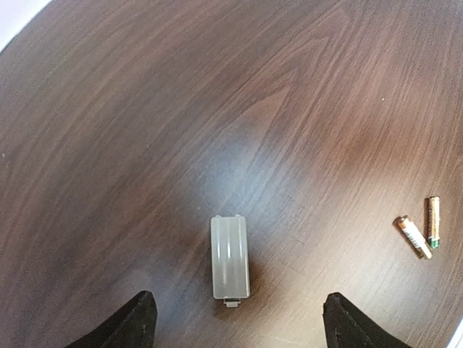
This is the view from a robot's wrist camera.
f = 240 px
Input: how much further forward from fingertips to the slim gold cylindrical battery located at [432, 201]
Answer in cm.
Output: 7.8 cm
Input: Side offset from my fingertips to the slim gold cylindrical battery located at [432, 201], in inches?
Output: 6.5 in to the right
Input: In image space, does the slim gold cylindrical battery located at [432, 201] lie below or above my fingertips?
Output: above
